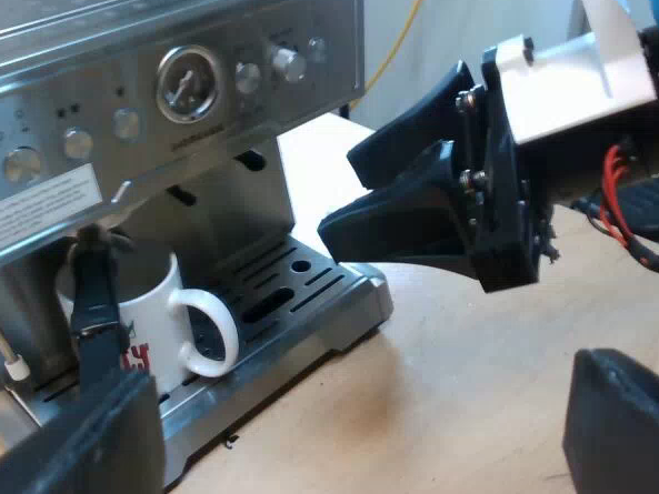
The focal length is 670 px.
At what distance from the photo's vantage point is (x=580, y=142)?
0.811 ft

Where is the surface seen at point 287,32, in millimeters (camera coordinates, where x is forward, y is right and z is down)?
(429, -26, -135)

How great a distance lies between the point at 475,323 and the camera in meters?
0.63

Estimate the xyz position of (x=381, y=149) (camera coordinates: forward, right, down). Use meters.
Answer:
(0.339, 0.026, -0.049)

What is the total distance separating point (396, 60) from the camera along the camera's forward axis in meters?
1.61

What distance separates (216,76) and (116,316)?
152 mm

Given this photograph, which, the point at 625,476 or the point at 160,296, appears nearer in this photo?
the point at 625,476

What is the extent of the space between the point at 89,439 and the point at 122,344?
277 millimetres

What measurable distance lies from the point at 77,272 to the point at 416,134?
21.1 centimetres

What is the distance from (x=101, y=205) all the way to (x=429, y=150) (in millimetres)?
193

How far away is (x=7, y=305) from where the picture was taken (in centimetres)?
46.8

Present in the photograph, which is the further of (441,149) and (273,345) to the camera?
(273,345)

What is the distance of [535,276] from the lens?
0.755ft

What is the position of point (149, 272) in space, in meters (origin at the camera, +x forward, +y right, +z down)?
(0.467, -0.124, 0.018)

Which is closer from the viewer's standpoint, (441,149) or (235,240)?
(441,149)

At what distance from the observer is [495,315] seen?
2.093 feet

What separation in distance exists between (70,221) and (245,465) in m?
0.24

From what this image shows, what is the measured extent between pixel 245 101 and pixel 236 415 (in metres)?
0.24

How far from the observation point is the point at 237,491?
494mm

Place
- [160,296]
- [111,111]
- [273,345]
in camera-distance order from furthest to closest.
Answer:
[273,345]
[160,296]
[111,111]

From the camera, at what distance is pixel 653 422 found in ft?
0.29

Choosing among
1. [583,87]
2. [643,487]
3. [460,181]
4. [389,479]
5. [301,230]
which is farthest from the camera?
[301,230]

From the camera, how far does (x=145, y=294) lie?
1.465 ft
